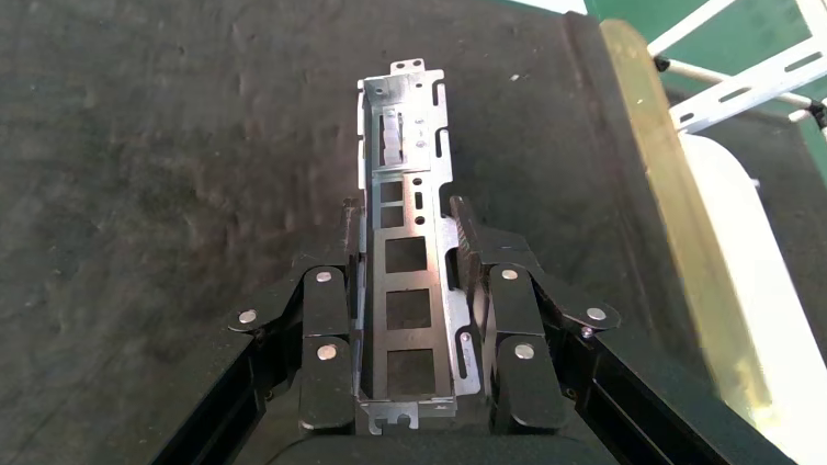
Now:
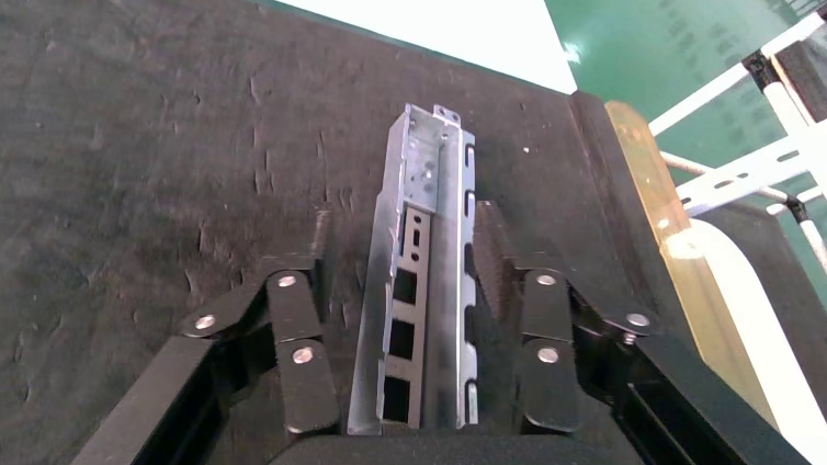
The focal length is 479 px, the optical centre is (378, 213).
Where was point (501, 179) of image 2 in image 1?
[489, 107]
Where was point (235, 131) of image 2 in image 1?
[220, 79]
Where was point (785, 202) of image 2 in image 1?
[809, 107]
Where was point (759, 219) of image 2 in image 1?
[779, 127]
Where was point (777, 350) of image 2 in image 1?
[767, 259]
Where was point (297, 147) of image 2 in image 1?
[283, 91]
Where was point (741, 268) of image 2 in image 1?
[739, 182]
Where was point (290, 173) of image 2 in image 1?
[277, 117]
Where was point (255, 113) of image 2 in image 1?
[238, 60]
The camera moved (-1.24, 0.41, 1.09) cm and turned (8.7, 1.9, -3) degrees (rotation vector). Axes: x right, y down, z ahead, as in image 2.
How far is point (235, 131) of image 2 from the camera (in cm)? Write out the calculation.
Match in image 1: (220, 79)
Lens distortion: small
With the camera's turn undone = (220, 79) rotated by (-8.7, -1.9, 3) degrees = (213, 145)
Disparity in x = 213 − 235 = -22 px
Pixels from centre = 213 − 378 = -165 px
Depth = (focal length × move right − pixels from centre × move ahead) ÷ disparity = (479 × (-1.24) − (-165) × 1.09) ÷ (-22) = (-593.96 − (-179.85)) ÷ (-22) = -414.11 ÷ (-22) = 18.8 cm
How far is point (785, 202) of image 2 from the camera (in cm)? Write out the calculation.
Match in image 1: (809, 107)
Lens distortion: small
With the camera's turn undone = (809, 107) rotated by (-8.7, -1.9, 3) degrees = (777, 204)
Disparity in x = 777 − 785 = -8 px, too small to triangulate
Estimated depth ≈ 126.7 cm
